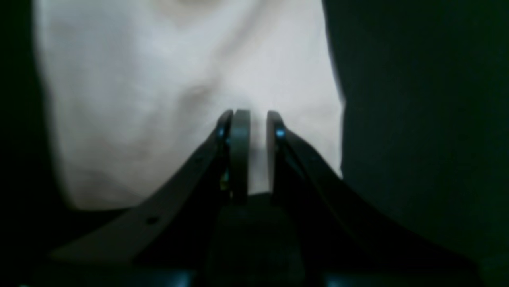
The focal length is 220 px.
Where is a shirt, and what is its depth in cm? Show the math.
Position in the image: (139, 100)
Endpoints: (46, 105), (339, 91)
Apparent span = √((339 − 46)² + (105 − 91)²) = 293 px
True span ≈ 23.0 cm
Distance from the camera = focal length × true span ÷ apparent span = 220 × 23.0 ÷ 293 = 17.3 cm
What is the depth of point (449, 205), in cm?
16.4
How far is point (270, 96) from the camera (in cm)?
16.1
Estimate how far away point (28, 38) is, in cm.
16.6
